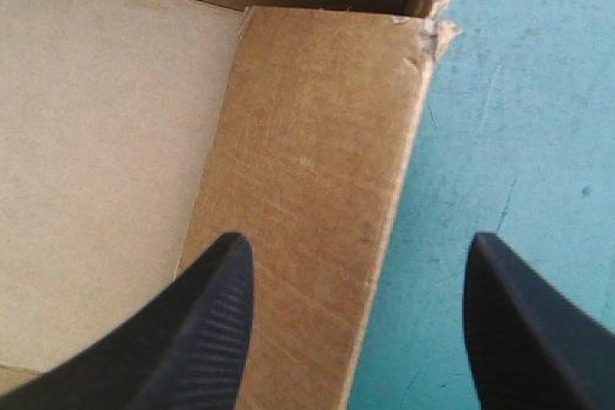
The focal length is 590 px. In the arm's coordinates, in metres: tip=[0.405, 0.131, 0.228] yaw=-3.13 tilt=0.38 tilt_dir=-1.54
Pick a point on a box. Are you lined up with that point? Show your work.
Box: pixel (140, 9)
Where the gripper would land: (356, 258)
Error right in the picture ≈ -0.095 m
Error up in the picture ≈ 0.081 m
Picture right, in the arm's axes = (cos(yaw), sin(yaw)) = (cos(-3.13), sin(-3.13)) = (-1.000, -0.012)
Picture up, in the arm's axes = (-sin(yaw), cos(yaw)) = (0.012, -1.000)
Move = error right × picture right + error up × picture up = -0.095 × (-1.000, -0.012) + 0.081 × (0.012, -1.000) = (0.096, -0.080) m
Target = tip + move = (0.405, 0.131) + (0.096, -0.080) = (0.501, 0.051) m
Length of the move = √(0.096² + (-0.080)²) = 0.125 m
Lined up (within 0.02 m)? 0.125 ≥ 0.02, so no
